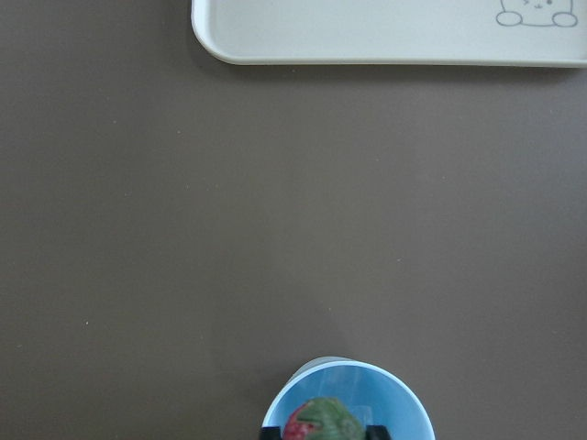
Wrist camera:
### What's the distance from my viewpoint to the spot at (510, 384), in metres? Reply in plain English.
The range from the camera to the spot at (510, 384) is 0.27 m.

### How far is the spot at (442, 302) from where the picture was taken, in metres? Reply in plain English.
Relative to the camera, the spot at (442, 302) sits at a depth of 0.27 m.

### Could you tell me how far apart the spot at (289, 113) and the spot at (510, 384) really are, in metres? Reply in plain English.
The Euclidean distance from the spot at (289, 113) to the spot at (510, 384) measures 0.23 m.

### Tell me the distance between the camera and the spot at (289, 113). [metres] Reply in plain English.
The range from the camera to the spot at (289, 113) is 0.29 m.

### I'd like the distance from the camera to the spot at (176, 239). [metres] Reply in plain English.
From the viewpoint of this photo, the spot at (176, 239) is 0.28 m away.

